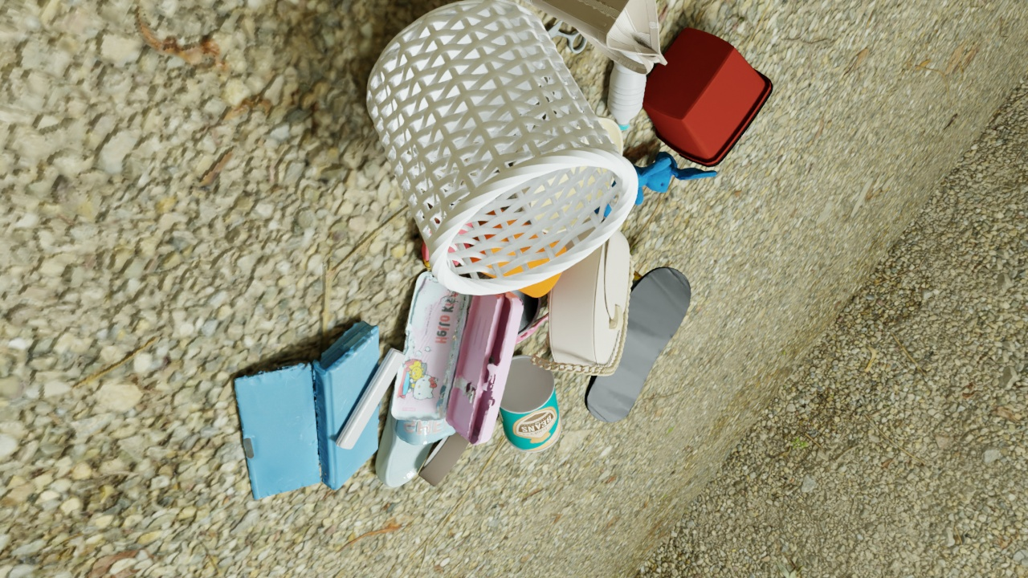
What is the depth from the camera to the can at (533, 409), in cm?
117.2
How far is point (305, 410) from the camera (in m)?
0.84
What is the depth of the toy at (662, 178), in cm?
105.2
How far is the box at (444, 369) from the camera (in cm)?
90.0
